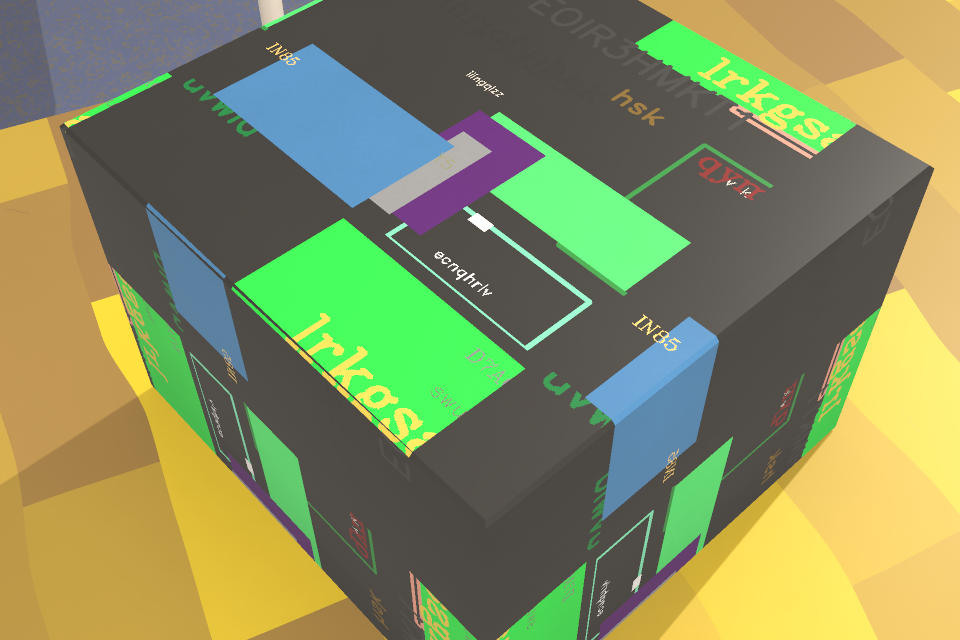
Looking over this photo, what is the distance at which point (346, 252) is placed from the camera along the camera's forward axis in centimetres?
20.7

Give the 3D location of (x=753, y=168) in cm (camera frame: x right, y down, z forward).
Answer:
(5.2, -2.9, 22.1)

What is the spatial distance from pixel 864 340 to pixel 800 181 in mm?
56

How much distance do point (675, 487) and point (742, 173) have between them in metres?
0.06

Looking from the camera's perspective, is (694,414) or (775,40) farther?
(775,40)

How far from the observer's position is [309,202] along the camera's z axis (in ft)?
0.71

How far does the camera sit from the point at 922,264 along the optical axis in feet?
1.05

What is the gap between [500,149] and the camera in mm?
225

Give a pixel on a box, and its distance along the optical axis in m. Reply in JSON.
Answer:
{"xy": [495, 291], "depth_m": 0.200}

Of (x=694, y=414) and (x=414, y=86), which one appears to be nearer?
(x=694, y=414)

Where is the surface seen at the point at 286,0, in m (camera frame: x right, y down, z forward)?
(-0.281, -0.465, 1.690)

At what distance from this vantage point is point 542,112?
232mm

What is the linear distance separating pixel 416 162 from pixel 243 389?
0.186 ft

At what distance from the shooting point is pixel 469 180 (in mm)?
219

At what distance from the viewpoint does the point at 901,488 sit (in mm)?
274

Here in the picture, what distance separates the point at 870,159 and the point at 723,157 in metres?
0.03

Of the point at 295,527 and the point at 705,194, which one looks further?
the point at 295,527

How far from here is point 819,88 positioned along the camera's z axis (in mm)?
373
